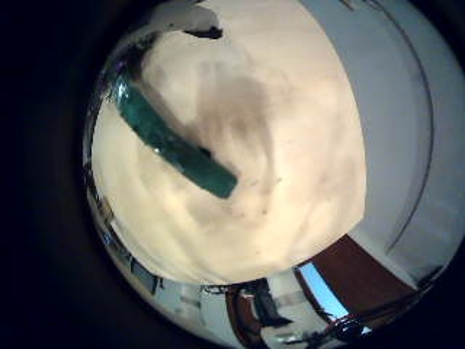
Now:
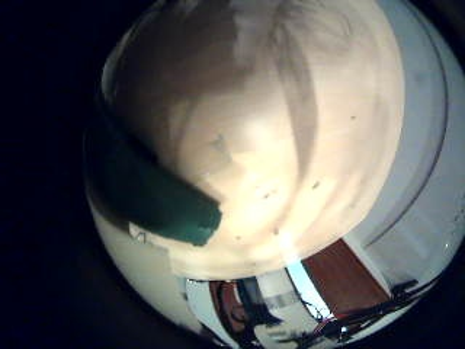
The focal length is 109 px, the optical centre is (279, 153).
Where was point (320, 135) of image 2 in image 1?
[271, 154]
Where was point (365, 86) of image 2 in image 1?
[295, 123]
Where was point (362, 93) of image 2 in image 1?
[294, 128]
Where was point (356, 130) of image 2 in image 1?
[296, 147]
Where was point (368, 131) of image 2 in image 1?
[308, 145]
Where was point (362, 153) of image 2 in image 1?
[309, 159]
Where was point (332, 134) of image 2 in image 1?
[278, 153]
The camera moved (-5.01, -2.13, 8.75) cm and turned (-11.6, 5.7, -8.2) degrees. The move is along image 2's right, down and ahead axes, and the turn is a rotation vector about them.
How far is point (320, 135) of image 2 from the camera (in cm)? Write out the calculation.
Match in image 1: (271, 154)
Lens distortion: small
With the camera's turn undone = (271, 154) rotated by (11.6, -5.7, 8.2) degrees = (261, 130)
Disparity in x = 261 - 320 = -59 px
Pixels from centre = 261 - 279 = -18 px
Depth = (focal length * move right - pixels from centre * move ahead) / disparity = (109 * (-5.01) - (-18) * 8.75) / (-59) = (-546.09 - (-157.5)) / (-59) = -388.59 / (-59) = 6.6 cm
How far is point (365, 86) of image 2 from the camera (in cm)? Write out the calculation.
Match in image 1: (295, 123)
Lens distortion: too large to triangulate
Depth ~ 6.3 cm
